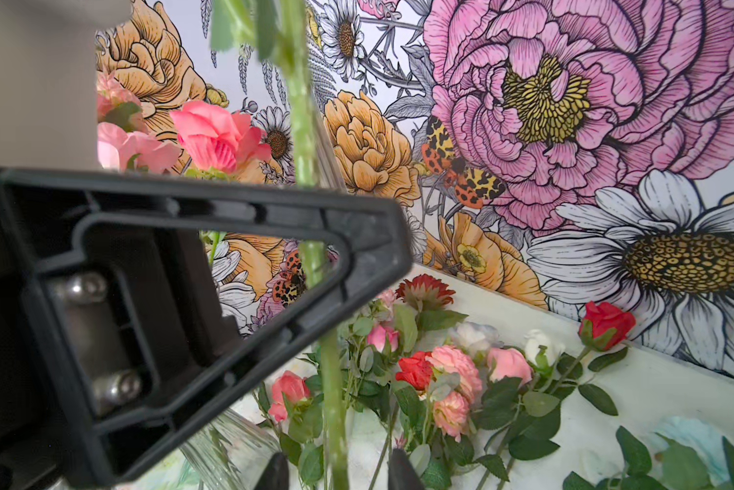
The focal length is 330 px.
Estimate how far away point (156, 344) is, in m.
0.08
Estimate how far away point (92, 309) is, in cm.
7.7
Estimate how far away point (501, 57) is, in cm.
39.4
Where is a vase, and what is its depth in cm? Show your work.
Position in the image: (228, 451)
Endpoints: (206, 486), (247, 420)
Apparent span = √((247 - 206)² + (486 - 420)²) = 78 px
Real span ≈ 9.9 cm
Distance from the camera = focal length · real span / apparent span = 330 · 9.9 / 78 = 41.9 cm
